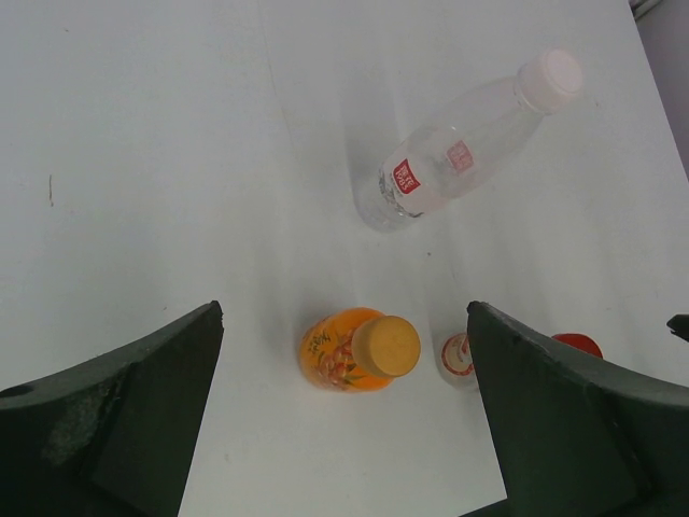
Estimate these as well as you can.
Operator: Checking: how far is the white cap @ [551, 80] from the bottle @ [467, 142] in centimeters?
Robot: about 6.6 cm
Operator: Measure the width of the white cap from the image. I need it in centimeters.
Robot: about 3.6 cm
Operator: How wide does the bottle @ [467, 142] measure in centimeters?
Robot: about 5.9 cm
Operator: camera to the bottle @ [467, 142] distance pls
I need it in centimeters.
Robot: about 28.5 cm
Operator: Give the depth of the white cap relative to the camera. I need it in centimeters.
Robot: about 23.1 cm
